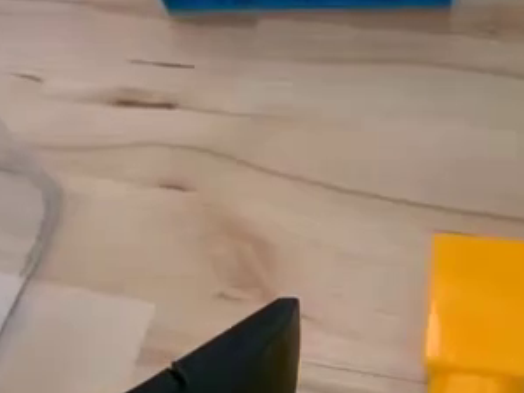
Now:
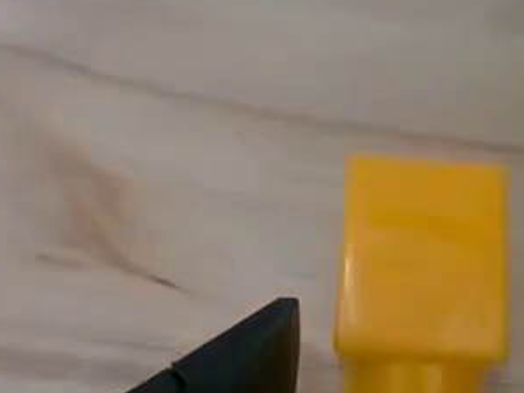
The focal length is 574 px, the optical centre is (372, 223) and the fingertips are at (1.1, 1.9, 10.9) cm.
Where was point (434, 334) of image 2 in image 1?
[490, 357]
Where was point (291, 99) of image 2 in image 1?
[396, 185]
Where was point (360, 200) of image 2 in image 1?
[439, 264]
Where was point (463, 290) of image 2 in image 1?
[512, 327]
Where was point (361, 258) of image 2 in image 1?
[440, 303]
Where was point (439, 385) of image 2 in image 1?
out of view
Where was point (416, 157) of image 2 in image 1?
[486, 229]
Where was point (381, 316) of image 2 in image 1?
[453, 343]
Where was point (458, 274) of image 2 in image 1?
[510, 315]
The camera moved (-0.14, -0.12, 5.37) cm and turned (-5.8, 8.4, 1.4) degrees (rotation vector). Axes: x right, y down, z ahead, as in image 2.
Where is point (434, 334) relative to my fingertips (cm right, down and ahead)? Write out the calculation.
Match in image 1: (490, 357)
Lens distortion: small
Corrected for the turn = (490, 357) rotated by (5.8, -8.4, -1.4) degrees = (405, 293)
Parallax in y = 293 - 334 = -41 px
Pixels from centre = 293 - 223 = 70 px
Depth = (focal length * move down - pixels from centre * move ahead) / parallax = (574 * (-0.12) - 70 * 5.37) / (-41) = (-68.88 - 375.9) / (-41) = -444.78 / (-41) = 10.8 cm
Right of the camera = (x - centre x) * depth / focal length = (434 - 372) * 10.8 / 574 = 1.2 cm
Down from the camera = (y - centre y) * depth / focal length = (334 - 223) * 10.8 / 574 = 2.1 cm
Offset = (right, down, depth) - fingertips = (1.2, 2.1, 10.8) - (1.1, 1.9, 10.9) = (0.1, 0.2, -0.1) cm
If I closed now, would that point be between the fingertips? yes
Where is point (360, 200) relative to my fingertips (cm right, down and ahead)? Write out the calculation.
Match in image 1: (439, 264)
Lens distortion: small
Corrected for the turn = (439, 264) rotated by (5.8, -8.4, -1.4) degrees = (355, 205)
Parallax in x = 355 - 360 = -5 px, too small to triangulate
Depth ~ 11.3 cm
Right of the camera = (x - centre x) * depth / focal length = (360 - 372) * 11.3 / 574 = -0.2 cm
Down from the camera = (y - centre y) * depth / focal length = (200 - 223) * 11.3 / 574 = -0.5 cm
Offset = (right, down, depth) - fingertips = (-0.2, -0.5, 11.3) - (1.1, 1.9, 10.9) = (-1.3, -2.4, 0.4) cm
If I closed now, would that point be between the fingertips? no
